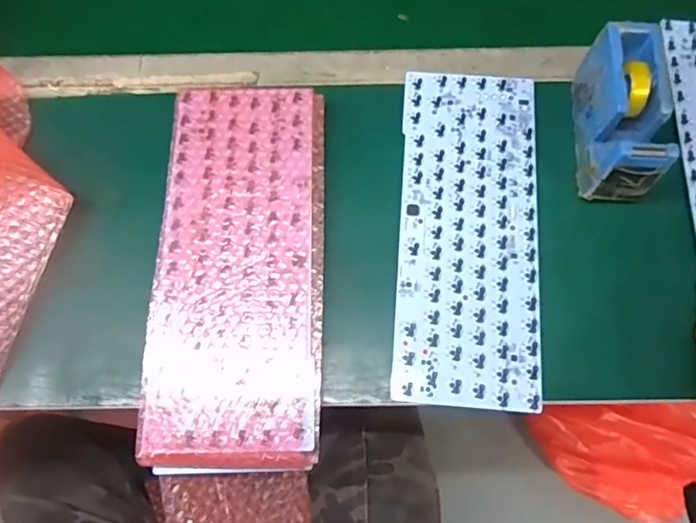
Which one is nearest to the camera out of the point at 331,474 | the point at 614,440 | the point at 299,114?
the point at 299,114

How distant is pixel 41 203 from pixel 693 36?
62.0cm

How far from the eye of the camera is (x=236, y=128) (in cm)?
47.8

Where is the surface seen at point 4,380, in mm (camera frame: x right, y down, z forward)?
(-280, 97, 437)

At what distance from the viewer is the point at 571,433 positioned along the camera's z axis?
1.019 m

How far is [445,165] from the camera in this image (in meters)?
0.493

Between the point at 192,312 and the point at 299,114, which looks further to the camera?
the point at 299,114

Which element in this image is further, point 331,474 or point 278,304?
point 331,474

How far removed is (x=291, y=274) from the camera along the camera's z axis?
1.420ft

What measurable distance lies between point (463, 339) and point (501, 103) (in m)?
0.231

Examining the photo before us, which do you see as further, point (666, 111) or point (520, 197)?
point (520, 197)

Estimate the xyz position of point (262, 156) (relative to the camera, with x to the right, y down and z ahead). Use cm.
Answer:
(-7.5, -9.1, 46.9)

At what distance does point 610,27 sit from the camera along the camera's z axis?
0.446 metres

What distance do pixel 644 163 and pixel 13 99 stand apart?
563 mm

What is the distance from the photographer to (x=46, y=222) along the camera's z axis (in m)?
0.454

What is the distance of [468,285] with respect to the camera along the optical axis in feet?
1.504

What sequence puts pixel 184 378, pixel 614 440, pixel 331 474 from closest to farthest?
pixel 184 378 → pixel 331 474 → pixel 614 440

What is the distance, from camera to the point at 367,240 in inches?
18.50

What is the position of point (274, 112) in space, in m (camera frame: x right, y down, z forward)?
(-0.066, -0.134, 0.482)

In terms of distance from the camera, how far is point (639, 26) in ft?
1.464

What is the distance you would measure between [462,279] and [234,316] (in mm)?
193

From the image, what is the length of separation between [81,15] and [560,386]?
107.8 centimetres

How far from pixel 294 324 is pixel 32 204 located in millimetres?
245
